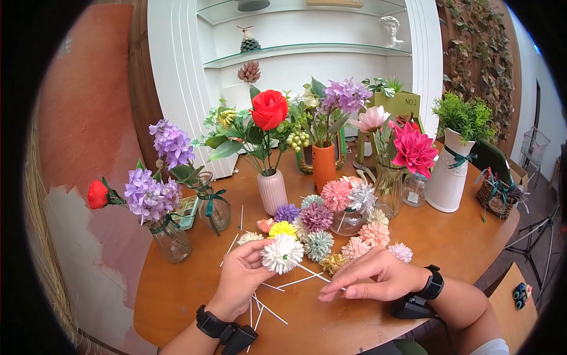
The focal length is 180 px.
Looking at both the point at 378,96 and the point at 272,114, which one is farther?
the point at 378,96

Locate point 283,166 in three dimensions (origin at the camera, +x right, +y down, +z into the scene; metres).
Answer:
(-0.043, -0.061, 0.608)

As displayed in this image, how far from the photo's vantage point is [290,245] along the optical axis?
0.264m

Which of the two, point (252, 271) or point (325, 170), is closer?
point (252, 271)

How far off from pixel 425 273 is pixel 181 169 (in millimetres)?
486

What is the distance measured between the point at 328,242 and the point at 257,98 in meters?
0.274

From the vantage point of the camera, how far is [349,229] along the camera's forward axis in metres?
0.373

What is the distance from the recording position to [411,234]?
1.156 ft

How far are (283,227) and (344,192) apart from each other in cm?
14.1

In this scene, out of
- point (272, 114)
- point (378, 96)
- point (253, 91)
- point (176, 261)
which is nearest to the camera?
point (272, 114)

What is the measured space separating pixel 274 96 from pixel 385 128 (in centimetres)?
24.5

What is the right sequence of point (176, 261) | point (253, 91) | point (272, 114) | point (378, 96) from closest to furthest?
point (272, 114) < point (253, 91) < point (176, 261) < point (378, 96)

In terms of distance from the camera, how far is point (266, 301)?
0.912 ft

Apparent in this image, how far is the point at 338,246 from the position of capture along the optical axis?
1.191 feet

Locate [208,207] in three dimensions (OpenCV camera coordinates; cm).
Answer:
(-19.1, 4.9, 36.1)

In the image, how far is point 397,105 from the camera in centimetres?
45.2

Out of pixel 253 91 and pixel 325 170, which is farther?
pixel 325 170

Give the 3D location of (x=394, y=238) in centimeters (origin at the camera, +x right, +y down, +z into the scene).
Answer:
(22.5, 12.3, 36.0)

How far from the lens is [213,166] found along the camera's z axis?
0.599 metres

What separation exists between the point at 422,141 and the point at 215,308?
1.441 ft

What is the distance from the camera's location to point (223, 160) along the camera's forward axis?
0.595 metres

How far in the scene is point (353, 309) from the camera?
0.245 m

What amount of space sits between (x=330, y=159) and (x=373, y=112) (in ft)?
0.555
